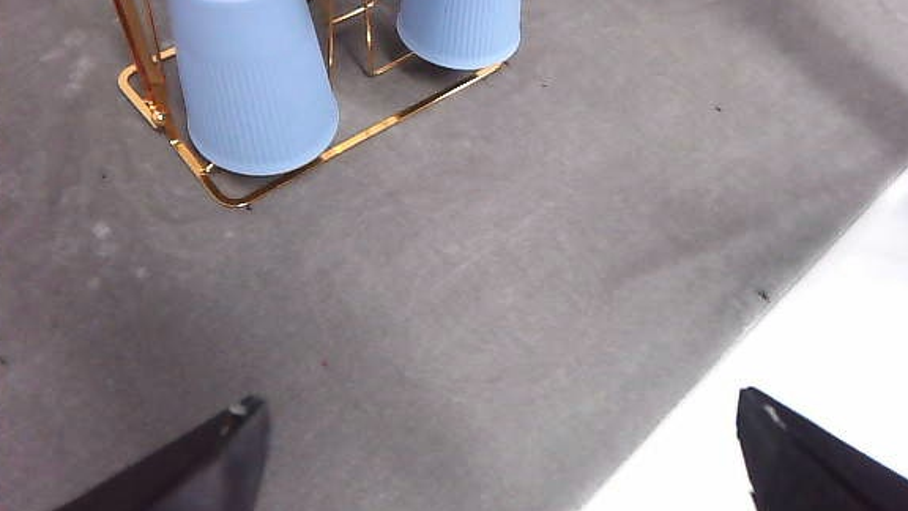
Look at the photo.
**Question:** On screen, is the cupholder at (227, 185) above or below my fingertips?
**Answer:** above

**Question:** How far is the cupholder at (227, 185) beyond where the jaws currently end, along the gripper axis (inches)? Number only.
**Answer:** 12.4

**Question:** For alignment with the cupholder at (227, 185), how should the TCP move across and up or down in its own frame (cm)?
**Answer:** left by 17.0 / down by 5.1

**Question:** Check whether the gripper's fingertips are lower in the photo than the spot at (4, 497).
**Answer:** no

